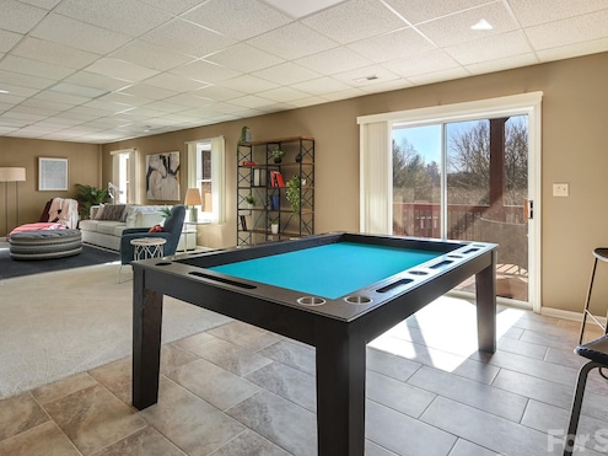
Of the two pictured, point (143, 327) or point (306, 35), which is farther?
point (306, 35)

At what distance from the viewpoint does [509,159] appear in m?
4.21

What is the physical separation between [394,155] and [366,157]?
1.20 feet

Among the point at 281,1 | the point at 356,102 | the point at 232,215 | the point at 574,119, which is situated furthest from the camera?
the point at 232,215

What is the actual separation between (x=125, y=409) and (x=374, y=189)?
3714 millimetres

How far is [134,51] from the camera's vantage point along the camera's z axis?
322 cm

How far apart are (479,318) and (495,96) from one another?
241 cm

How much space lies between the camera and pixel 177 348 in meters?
2.91

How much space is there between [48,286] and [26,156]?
593cm

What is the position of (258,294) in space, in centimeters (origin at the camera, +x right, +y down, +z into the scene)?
(-18, 25, 149)

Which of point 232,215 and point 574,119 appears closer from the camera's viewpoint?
point 574,119

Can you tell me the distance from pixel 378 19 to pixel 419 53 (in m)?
0.86

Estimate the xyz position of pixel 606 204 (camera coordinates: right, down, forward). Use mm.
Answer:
(2687, -222, 3577)

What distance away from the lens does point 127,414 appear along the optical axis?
6.69 ft

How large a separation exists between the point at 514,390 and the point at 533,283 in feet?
6.35

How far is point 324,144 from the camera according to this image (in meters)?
5.40

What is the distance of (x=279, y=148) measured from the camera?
229 inches

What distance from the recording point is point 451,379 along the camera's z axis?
2.54m

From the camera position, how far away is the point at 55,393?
7.32 ft

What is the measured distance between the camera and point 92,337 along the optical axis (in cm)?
307

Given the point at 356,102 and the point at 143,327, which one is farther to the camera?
the point at 356,102

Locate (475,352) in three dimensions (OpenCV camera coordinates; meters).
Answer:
(1.26, 0.91, 2.96)

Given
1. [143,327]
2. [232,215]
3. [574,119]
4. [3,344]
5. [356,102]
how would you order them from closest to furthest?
[143,327] < [3,344] < [574,119] < [356,102] < [232,215]
